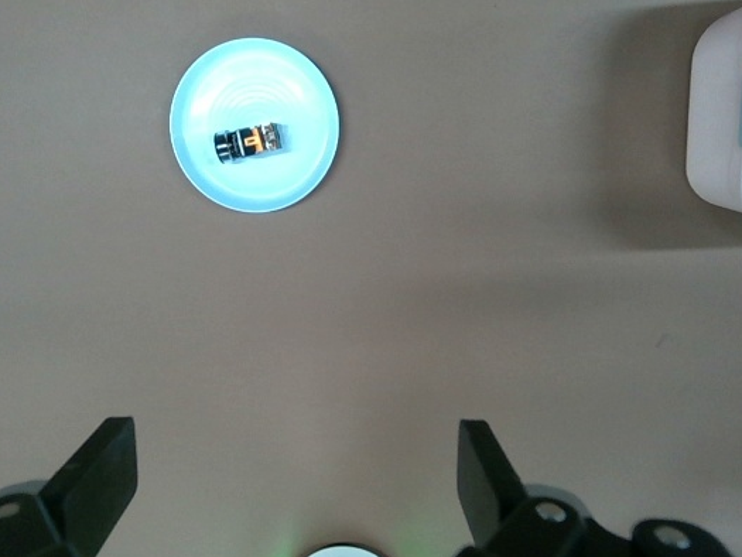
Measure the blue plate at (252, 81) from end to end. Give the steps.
True size ≈ 18.5 cm
Opposite edges: (254, 38), (254, 211)
Size in the image = 211 - 38 = 173 px
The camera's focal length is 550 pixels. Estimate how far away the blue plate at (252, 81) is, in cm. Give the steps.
Depth = focal length * true size / size in the image = 550 * 18.5 / 173 = 58.8 cm
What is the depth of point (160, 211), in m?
0.63
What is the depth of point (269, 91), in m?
0.60
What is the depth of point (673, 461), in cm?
65.5
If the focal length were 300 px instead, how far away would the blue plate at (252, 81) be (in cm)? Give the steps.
Depth = focal length * true size / size in the image = 300 * 18.5 / 173 = 32.1 cm
